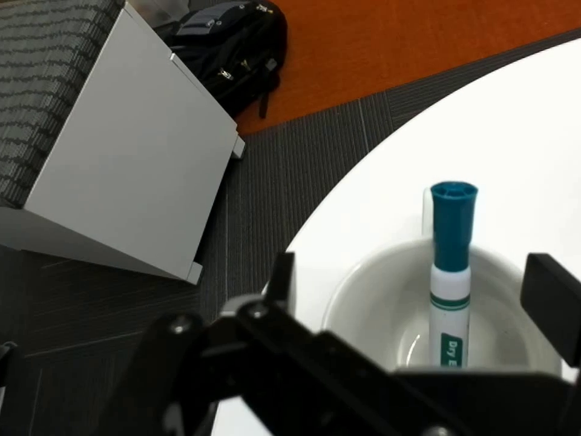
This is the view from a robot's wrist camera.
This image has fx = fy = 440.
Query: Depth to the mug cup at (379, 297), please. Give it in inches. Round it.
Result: 8
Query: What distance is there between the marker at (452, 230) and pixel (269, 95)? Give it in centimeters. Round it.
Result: 127
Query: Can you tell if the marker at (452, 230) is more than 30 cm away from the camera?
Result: No
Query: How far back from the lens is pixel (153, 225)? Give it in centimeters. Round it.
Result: 103
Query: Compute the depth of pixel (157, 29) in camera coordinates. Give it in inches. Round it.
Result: 68
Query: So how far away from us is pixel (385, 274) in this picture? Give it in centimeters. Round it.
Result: 20
